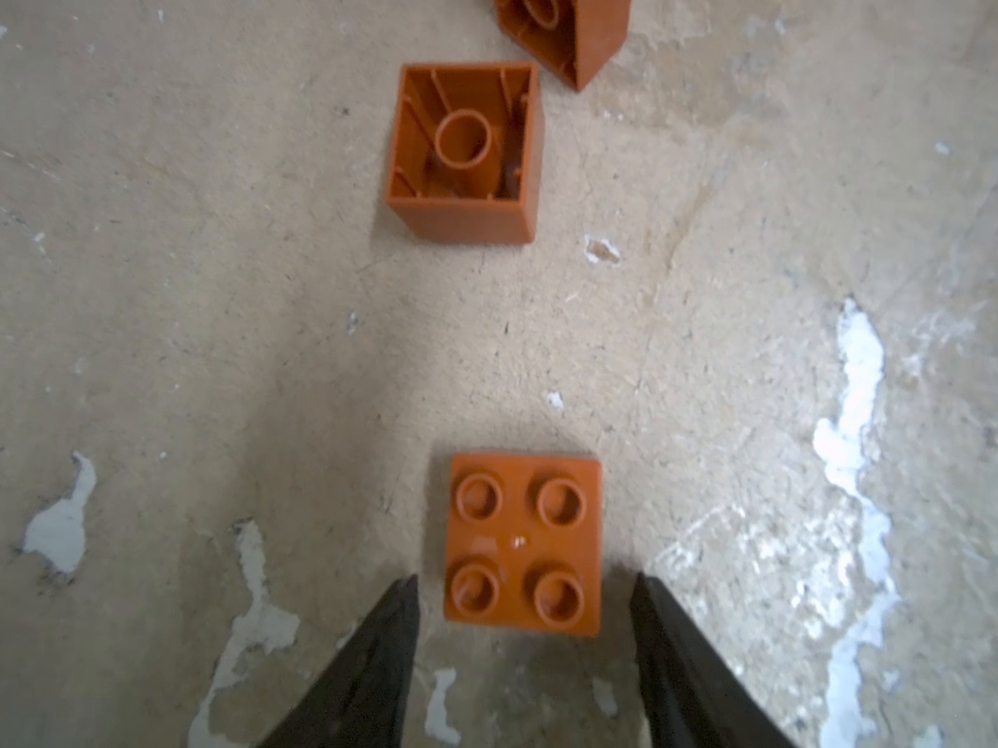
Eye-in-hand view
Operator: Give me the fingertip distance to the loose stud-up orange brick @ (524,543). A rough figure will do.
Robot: It measures 2 centimetres.
